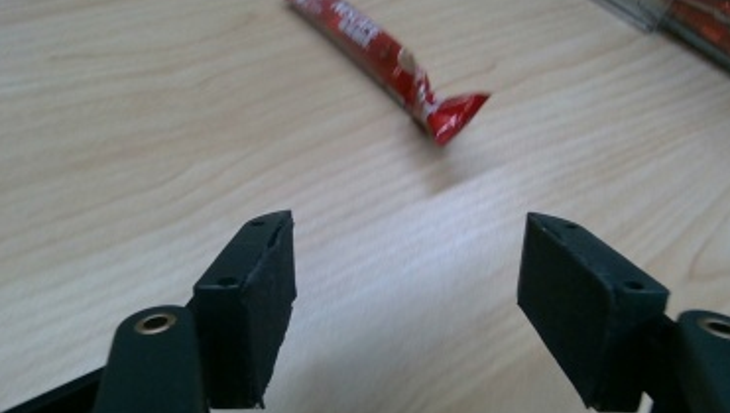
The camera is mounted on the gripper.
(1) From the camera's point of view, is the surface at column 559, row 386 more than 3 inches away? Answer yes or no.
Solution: yes
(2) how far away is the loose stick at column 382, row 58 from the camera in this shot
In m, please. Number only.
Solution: 0.191
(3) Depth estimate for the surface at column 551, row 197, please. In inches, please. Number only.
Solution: 6.6
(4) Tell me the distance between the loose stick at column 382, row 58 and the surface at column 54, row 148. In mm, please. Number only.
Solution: 138
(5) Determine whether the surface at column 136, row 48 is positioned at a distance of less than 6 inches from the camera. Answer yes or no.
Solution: no
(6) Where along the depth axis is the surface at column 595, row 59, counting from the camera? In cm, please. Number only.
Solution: 22.8
